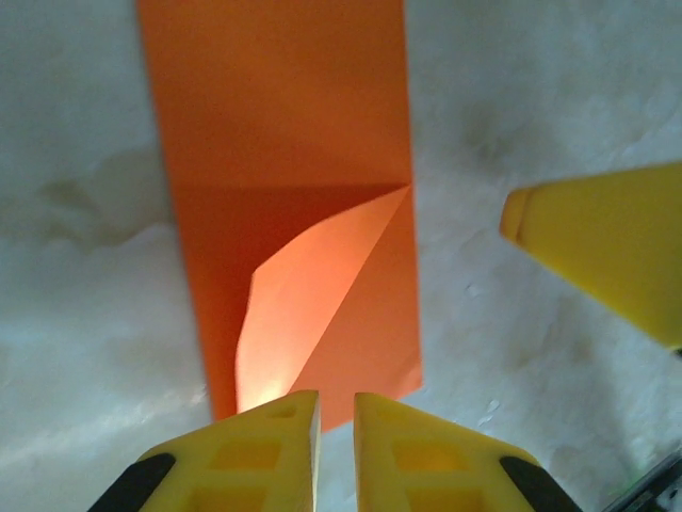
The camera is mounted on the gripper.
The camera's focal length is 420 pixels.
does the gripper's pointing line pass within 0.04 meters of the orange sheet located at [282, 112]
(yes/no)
No.
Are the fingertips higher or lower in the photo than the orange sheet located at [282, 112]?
Lower.
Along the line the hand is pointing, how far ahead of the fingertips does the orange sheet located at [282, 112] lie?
8.2 centimeters.
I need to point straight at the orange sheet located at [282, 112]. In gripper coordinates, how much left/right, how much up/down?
1.9 centimeters to the left, 5.4 centimeters up.
